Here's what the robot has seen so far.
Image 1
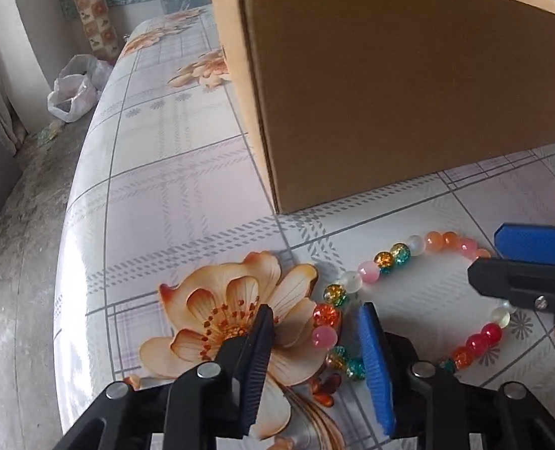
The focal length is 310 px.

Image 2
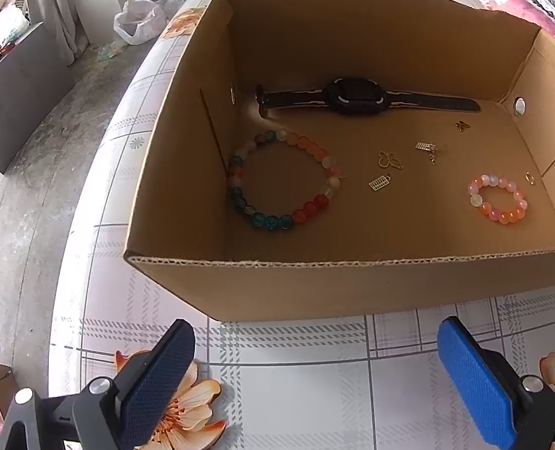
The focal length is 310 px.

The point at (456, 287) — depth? roughly 120 millimeters
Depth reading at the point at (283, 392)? roughly 165 millimeters
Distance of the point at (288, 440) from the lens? roughly 150 millimeters
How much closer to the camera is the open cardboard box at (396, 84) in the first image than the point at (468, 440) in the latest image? 21 millimeters
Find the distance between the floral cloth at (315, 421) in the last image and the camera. roughly 155 millimeters
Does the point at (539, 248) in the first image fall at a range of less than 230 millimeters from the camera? yes
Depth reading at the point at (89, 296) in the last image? roughly 198 millimeters
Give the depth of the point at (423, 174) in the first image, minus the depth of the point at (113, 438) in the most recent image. 115 millimeters
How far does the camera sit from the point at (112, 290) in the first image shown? roughly 144 millimeters
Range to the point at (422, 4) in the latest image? roughly 184 millimeters
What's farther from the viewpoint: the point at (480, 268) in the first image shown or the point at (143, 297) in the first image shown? the point at (143, 297) in the first image shown
